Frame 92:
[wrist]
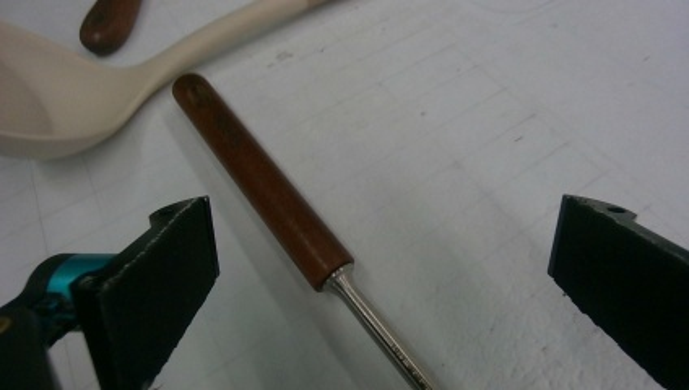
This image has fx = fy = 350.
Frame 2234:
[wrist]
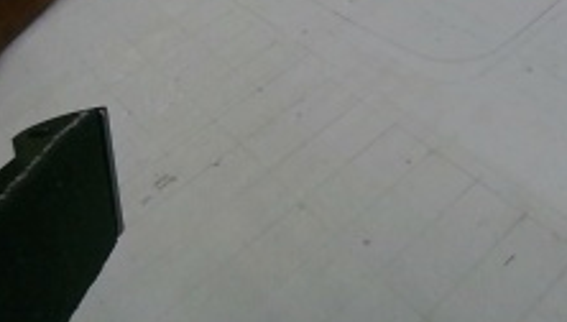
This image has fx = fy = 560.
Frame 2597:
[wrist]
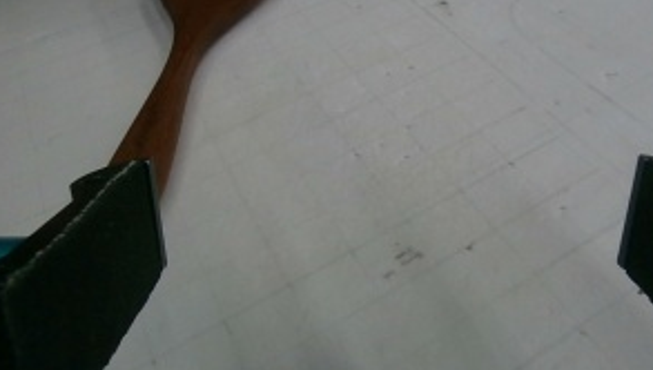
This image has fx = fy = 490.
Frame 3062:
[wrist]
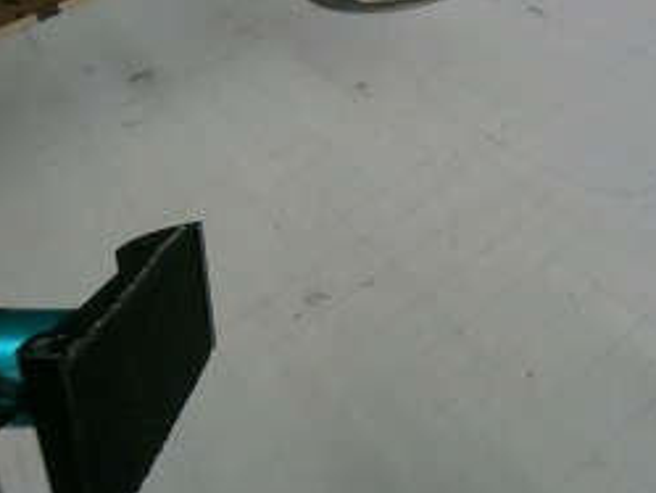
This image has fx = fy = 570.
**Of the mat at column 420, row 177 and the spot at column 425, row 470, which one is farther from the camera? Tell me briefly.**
The mat at column 420, row 177 is the more distant one.

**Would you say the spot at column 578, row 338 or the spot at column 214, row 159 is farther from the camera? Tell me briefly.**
That's the spot at column 214, row 159.

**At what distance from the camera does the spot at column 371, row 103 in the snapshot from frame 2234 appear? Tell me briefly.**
Estimated at 22.0 cm.

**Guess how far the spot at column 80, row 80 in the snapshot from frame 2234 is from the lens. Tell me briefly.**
Around 27.2 cm.

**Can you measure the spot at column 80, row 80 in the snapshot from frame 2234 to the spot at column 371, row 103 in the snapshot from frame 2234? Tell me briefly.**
Best guess: 14.4 cm.

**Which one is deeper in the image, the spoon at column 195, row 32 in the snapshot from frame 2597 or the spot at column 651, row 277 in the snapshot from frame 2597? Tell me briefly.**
The spoon at column 195, row 32 in the snapshot from frame 2597 is deeper.

